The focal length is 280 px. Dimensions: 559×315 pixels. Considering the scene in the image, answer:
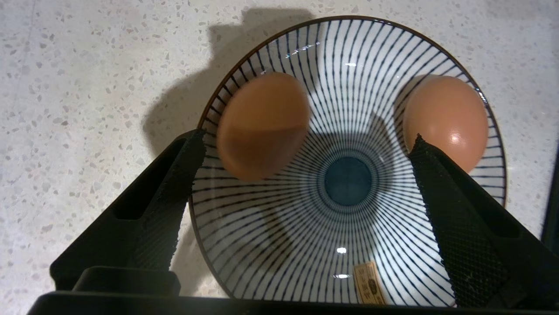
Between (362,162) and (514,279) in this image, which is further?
(362,162)

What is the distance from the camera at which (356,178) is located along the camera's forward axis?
17.0 centimetres

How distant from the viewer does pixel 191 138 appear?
0.377 ft

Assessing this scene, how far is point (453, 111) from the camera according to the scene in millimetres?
137

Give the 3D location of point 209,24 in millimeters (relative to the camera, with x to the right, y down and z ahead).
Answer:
(-43, -81, 172)

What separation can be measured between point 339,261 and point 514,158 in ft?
0.49

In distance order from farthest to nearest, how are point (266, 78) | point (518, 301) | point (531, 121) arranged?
point (531, 121) > point (266, 78) > point (518, 301)

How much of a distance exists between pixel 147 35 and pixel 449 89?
0.17 meters

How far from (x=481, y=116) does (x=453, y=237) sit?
79 millimetres

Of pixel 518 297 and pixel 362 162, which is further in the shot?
pixel 362 162

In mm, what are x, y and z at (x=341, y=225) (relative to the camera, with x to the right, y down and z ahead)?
(37, 40, 169)

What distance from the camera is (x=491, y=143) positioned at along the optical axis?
0.16 m

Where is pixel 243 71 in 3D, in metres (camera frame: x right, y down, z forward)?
(-0.019, -0.044, 0.144)

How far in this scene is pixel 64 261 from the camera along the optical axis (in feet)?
0.22

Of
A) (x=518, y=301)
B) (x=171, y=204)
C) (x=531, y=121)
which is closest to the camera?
(x=518, y=301)

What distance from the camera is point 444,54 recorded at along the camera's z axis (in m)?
0.15

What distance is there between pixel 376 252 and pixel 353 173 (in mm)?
50

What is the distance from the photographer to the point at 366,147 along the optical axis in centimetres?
17.0

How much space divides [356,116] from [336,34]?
0.157 feet

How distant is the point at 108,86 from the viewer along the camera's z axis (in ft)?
0.54

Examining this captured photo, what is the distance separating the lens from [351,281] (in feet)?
0.54

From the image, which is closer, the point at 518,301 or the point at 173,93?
the point at 518,301

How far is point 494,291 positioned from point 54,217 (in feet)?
0.66
